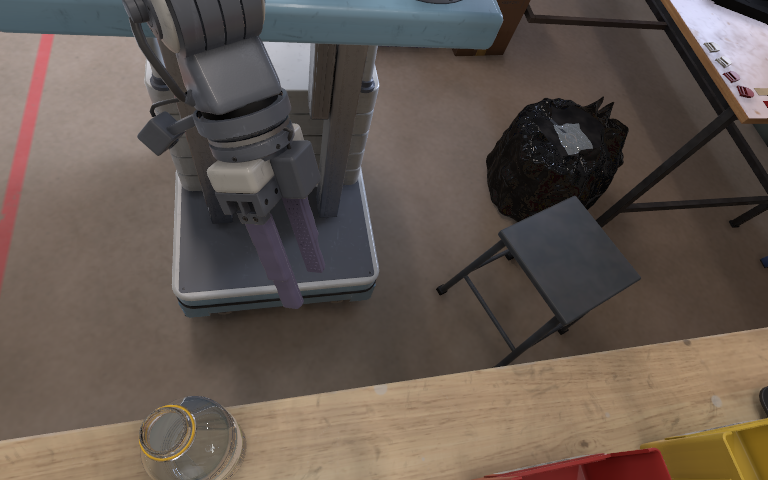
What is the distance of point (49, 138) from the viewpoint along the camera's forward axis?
61.17 inches

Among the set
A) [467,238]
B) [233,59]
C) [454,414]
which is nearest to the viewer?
[233,59]

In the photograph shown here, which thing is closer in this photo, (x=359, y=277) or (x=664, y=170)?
(x=359, y=277)

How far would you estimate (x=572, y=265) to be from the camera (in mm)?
1158

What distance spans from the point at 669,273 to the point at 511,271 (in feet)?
2.18

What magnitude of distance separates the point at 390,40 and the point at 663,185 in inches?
74.66

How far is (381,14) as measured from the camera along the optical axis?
1.656ft

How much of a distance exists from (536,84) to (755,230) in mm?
1139

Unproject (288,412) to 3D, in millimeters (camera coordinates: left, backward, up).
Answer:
(101, -481, -182)

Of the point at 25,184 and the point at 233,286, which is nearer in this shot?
the point at 233,286

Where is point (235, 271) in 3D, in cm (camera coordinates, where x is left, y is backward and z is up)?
(40.0, -122.7, -8.5)

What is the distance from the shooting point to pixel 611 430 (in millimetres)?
536

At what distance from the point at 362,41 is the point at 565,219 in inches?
34.65

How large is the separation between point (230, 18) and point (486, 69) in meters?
2.05

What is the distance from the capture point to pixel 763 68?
1.25 meters

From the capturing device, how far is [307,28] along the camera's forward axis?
503 millimetres

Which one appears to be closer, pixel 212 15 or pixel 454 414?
pixel 212 15

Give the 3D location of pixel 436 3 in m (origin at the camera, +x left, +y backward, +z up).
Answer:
(-0.060, -0.523, 0.272)

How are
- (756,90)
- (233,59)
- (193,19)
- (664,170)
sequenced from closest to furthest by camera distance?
(193,19)
(233,59)
(756,90)
(664,170)

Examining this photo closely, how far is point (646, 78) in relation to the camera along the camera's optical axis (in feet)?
7.63

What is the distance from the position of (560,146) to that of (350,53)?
0.98 m

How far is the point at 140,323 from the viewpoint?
1.33 metres

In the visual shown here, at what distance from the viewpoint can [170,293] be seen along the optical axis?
1.39m
